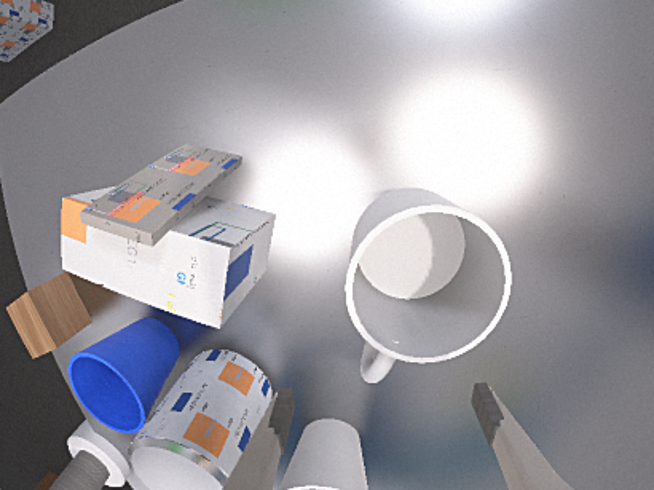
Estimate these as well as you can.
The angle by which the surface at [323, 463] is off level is 82 deg.
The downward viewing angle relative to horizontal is 74 deg.
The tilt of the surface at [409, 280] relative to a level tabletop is 0 deg.
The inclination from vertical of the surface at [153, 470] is 90 deg.
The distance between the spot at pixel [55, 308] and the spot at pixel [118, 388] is 8.9 centimeters.
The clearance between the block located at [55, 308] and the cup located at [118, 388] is 4.2 centimeters.
